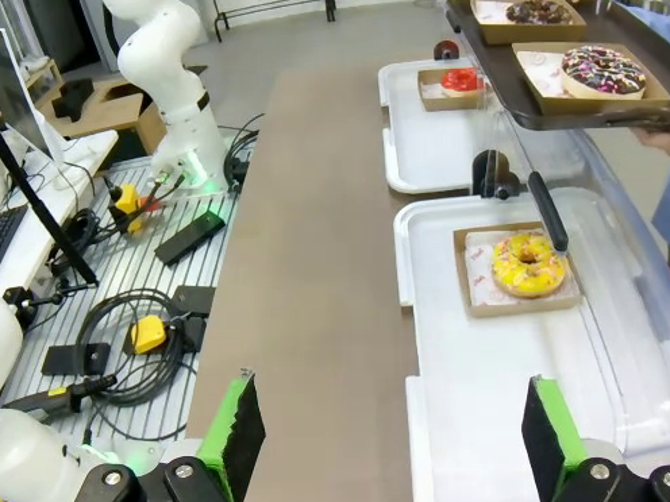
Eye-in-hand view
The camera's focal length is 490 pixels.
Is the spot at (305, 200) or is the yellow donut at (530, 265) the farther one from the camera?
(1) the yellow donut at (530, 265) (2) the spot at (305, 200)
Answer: 2
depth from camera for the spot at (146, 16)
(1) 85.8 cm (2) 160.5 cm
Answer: 1
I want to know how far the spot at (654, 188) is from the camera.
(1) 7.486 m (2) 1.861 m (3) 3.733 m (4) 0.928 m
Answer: 2
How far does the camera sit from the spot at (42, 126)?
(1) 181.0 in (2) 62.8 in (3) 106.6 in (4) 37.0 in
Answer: 4
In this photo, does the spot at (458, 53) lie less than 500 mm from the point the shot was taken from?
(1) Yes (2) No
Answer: 2
